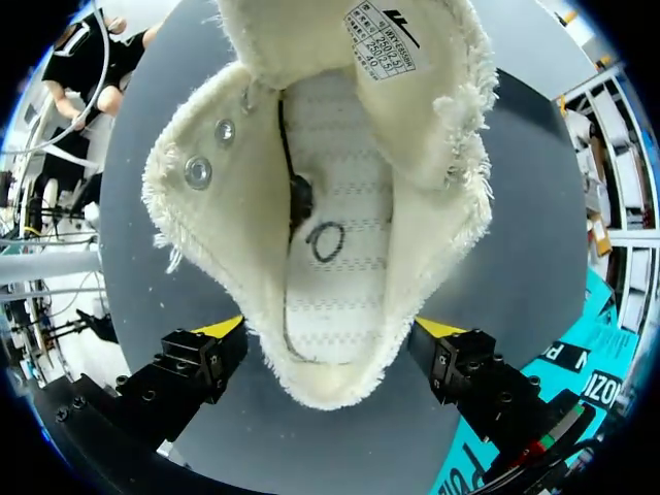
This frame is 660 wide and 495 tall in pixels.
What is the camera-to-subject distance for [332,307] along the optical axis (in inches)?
5.24

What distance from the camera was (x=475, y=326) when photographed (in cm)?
14.9

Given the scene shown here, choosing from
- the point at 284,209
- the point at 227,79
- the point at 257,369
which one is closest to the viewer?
the point at 227,79

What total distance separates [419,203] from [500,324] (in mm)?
179

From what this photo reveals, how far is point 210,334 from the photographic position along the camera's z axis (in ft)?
0.24

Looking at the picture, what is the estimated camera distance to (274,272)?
0.11 m

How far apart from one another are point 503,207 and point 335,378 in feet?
0.64

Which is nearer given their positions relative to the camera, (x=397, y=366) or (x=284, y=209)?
(x=284, y=209)

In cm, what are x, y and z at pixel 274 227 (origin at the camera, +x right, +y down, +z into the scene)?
(-2.9, -0.9, 11.3)

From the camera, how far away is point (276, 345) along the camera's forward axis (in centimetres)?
9.8

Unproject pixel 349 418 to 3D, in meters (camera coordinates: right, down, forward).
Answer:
(0.017, 0.153, 0.148)

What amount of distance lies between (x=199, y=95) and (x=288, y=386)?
135mm

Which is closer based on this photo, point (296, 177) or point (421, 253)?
point (421, 253)

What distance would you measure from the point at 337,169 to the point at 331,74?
91mm

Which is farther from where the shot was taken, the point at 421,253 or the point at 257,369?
the point at 257,369

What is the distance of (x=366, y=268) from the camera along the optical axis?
134 mm

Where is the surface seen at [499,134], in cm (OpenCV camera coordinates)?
(16.8, -10.9, 14.7)

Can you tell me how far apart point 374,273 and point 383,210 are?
40mm

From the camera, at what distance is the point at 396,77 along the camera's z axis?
51mm

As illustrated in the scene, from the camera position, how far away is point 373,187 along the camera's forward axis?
13.9cm

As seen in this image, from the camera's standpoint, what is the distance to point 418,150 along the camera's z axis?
2.15 inches

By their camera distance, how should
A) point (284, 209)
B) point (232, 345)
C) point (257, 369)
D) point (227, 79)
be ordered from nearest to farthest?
point (227, 79) < point (232, 345) < point (284, 209) < point (257, 369)

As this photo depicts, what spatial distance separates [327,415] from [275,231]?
0.525ft
